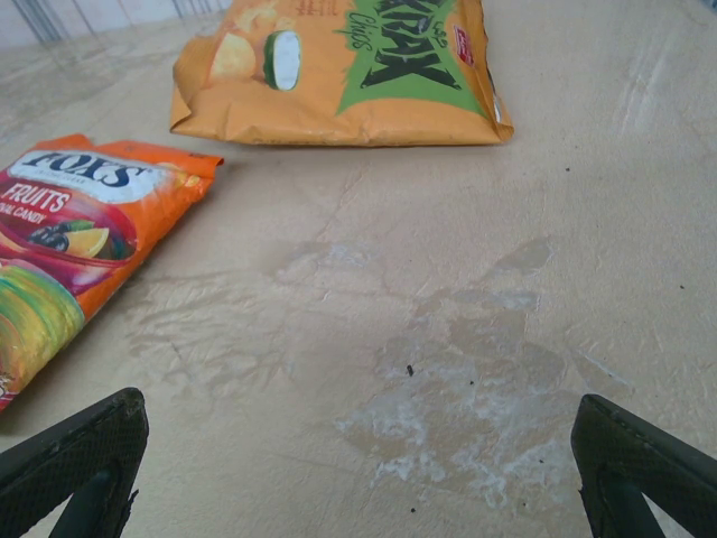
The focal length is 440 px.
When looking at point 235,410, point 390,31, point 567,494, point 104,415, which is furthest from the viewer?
point 390,31

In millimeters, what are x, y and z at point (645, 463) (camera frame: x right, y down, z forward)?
(47, 32, 70)

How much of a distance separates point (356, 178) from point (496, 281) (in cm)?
9.3

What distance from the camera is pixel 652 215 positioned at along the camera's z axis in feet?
0.626

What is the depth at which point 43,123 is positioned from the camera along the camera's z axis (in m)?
0.317

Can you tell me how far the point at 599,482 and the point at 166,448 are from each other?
0.462 ft

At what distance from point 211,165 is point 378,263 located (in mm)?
105

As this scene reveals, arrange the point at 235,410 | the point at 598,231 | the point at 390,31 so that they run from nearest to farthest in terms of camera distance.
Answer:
the point at 235,410 < the point at 598,231 < the point at 390,31

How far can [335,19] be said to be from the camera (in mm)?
261

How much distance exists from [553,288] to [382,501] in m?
0.103

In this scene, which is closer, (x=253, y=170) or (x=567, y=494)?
(x=567, y=494)

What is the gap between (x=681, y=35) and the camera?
26.8cm

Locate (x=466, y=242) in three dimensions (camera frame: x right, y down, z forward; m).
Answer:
(0.049, -0.011, 0.197)

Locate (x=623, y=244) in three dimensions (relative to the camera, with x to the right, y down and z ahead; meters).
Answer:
(0.112, -0.009, 0.184)

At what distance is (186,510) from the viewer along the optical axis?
0.146 meters

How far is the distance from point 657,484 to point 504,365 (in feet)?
0.303

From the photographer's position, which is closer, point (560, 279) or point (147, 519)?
point (147, 519)

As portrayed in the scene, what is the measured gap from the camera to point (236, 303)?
19.5cm

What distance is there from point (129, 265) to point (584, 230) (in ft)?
0.663

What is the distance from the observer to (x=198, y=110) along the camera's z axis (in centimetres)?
23.5

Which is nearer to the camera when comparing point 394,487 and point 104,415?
point 104,415

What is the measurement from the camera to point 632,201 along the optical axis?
7.76 inches

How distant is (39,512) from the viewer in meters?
0.065
